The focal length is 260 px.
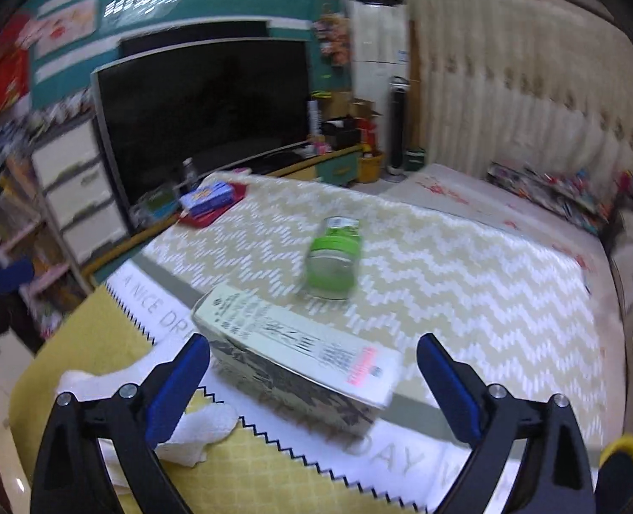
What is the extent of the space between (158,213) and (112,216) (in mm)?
243

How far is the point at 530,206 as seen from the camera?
4.980 ft

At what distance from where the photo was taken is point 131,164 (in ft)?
3.46

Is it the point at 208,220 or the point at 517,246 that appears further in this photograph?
the point at 208,220

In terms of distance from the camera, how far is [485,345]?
0.594 feet

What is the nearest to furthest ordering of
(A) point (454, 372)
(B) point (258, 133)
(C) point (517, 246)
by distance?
(A) point (454, 372), (C) point (517, 246), (B) point (258, 133)

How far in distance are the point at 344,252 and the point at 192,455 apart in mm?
193

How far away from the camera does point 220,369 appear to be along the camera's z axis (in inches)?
7.18

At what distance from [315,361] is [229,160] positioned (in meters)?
1.66

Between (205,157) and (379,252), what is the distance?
4.791ft

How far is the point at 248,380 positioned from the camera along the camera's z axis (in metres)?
0.16

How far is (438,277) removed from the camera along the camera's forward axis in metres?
0.25

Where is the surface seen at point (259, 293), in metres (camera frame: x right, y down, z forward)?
(-0.055, 0.035, 0.246)

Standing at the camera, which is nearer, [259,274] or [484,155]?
[259,274]

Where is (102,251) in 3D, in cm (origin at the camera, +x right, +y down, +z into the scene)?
(-100.0, -3.7, 92.1)

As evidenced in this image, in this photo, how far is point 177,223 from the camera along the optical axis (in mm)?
365

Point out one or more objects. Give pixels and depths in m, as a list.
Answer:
- jar (332, 259): 0.217 m
- television (205, 115): 1.266 m
- tissue box (207, 197): 0.361 m
- carton (298, 356): 0.116 m
- cloth (200, 427): 0.127 m

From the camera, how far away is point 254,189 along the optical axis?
1.314 feet
